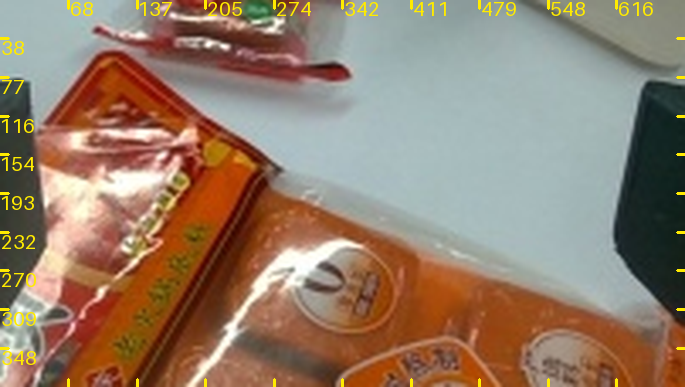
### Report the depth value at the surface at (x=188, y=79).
Roughly 13.1 in.

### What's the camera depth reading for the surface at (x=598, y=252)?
Around 12.2 in.

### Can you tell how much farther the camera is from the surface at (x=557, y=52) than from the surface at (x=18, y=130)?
Something like 12.7 in.

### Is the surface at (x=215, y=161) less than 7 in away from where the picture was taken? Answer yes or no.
no

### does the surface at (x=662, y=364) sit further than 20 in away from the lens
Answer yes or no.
no

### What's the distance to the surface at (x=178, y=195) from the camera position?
Roughly 10.7 in.

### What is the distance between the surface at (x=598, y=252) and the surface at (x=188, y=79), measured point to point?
Close to 7.6 in.

